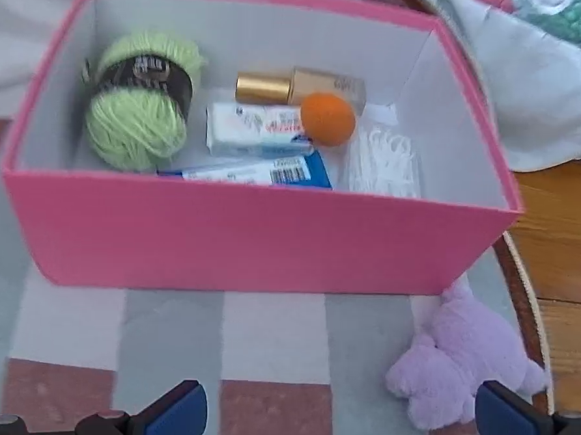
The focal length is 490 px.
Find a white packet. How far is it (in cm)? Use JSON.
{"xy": [254, 131], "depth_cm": 35.4}
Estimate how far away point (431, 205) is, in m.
0.24
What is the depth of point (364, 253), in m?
0.28
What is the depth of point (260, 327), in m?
0.30
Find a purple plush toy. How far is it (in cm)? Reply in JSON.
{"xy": [462, 361], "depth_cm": 29.0}
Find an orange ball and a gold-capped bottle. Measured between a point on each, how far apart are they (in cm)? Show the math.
Orange ball: pixel (327, 118), depth ≈ 34.6 cm
Gold-capped bottle: pixel (299, 85), depth ≈ 37.7 cm
Difference in the image plane ≈ 4.6 cm
Depth difference = 37.7 − 34.6 = 3.1 cm
Straight-line distance = √(difference in the image plane² + depth difference²) = √(4.6² + 3.1²) = 5.5 cm
